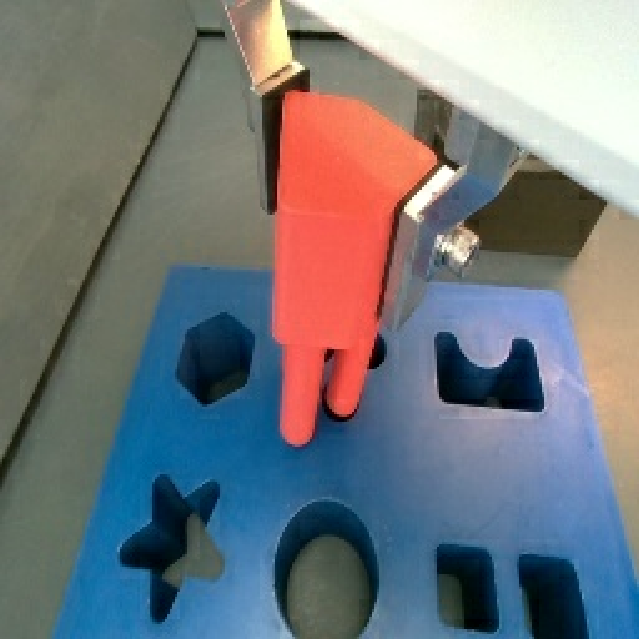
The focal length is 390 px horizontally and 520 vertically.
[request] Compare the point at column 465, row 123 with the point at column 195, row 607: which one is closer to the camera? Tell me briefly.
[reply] The point at column 465, row 123 is closest.
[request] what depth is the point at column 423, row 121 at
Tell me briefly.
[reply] 33.3 centimeters.
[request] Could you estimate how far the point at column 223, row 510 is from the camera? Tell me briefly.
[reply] Maybe 17.5 centimeters.
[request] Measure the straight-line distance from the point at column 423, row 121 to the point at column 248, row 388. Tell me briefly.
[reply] Just about 24.0 centimeters.
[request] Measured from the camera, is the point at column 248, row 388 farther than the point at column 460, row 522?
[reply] yes
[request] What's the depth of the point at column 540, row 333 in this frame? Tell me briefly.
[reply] It's roughly 20.6 centimeters from the lens.
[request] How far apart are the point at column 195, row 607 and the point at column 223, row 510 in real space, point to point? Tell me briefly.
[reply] My estimate is 3.0 centimeters.
